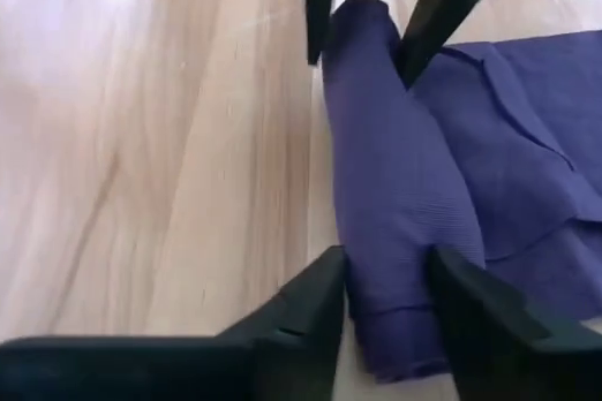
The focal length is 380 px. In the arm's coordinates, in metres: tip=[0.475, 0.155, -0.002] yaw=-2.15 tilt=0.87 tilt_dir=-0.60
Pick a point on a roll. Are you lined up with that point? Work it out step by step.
Roll: at (388, 183)
Spot straight below the gripper: (391, 259)
Error right in the picture ≈ -0.002 m
Error up in the picture ≈ 0.018 m
Picture right, in the arm's axes = (cos(yaw), sin(yaw)) = (cos(-2.15), sin(-2.15)) = (-0.547, -0.837)
Picture up, in the arm's axes = (-sin(yaw), cos(yaw)) = (0.837, -0.547)
Move = error right * picture right + error up * picture up = -0.002 * (-0.547, -0.837) + 0.018 * (0.837, -0.547) = (0.016, -0.008) m
Target = tip + move = (0.475, 0.155) + (0.016, -0.008) = (0.491, 0.147) m
Distance to move = sqrt(0.016^2 + (-0.008)^2) = 0.018 m
Lined up (within 0.02 m)? 0.018 < 0.02, so yes
